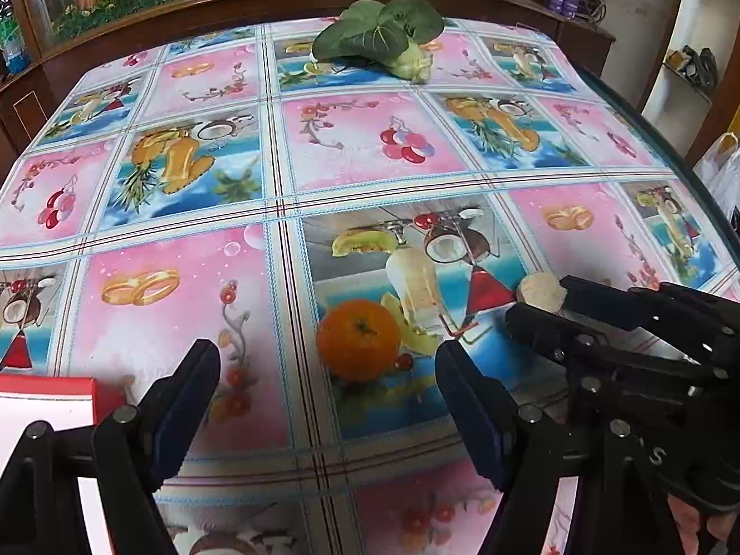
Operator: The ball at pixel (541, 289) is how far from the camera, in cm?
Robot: about 15.3 centimeters
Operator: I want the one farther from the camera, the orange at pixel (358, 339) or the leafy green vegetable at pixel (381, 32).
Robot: the leafy green vegetable
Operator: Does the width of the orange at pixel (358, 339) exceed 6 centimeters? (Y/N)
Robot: N
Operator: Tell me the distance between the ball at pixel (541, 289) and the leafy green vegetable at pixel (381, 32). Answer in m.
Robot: about 0.281 meters
